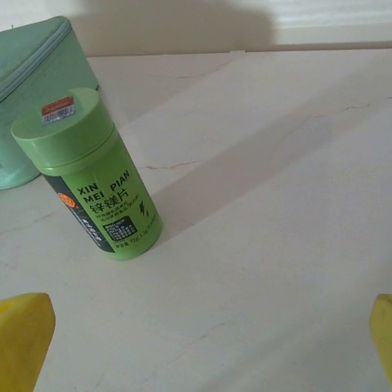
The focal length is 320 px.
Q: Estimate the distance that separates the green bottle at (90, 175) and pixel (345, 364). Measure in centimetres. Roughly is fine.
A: Roughly 16 centimetres in a straight line.
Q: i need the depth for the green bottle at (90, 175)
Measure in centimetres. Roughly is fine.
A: It's roughly 18 centimetres from the lens.
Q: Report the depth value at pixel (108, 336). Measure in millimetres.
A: Approximately 191 millimetres.
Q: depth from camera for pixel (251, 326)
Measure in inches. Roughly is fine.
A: Around 7 inches.
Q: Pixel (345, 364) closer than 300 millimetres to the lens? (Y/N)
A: Y
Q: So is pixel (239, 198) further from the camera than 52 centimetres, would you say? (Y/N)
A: N
